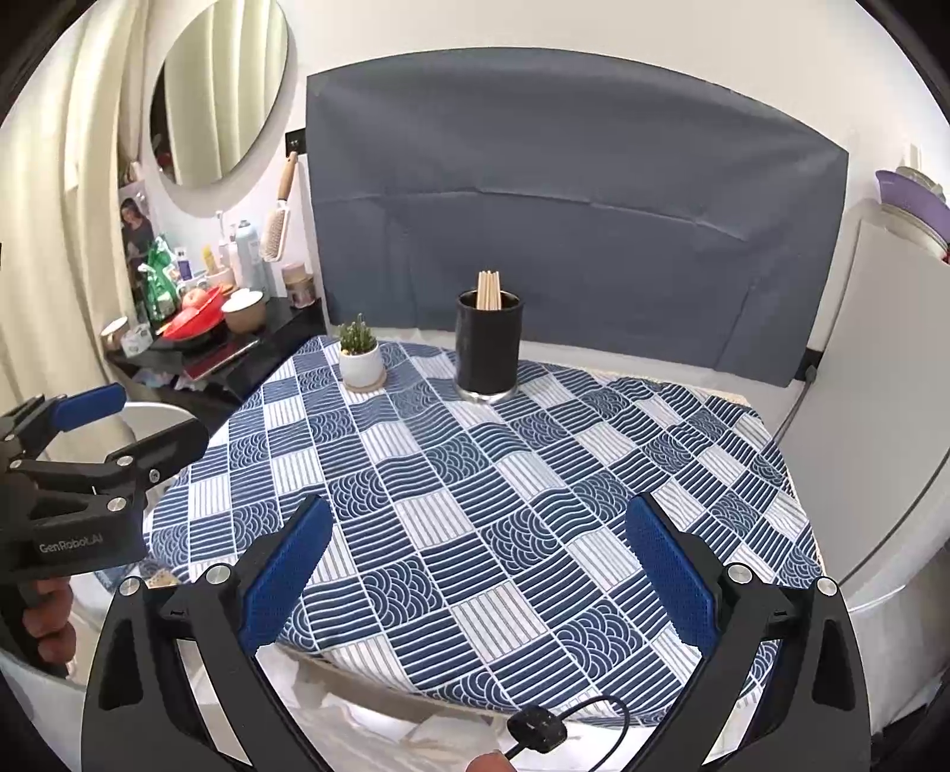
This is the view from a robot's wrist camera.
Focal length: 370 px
Give the 3D coordinates of the small potted cactus relative to the camera origin, in millimeters, with the axis convention x forward, y right, z down.

(608, -196, -71)

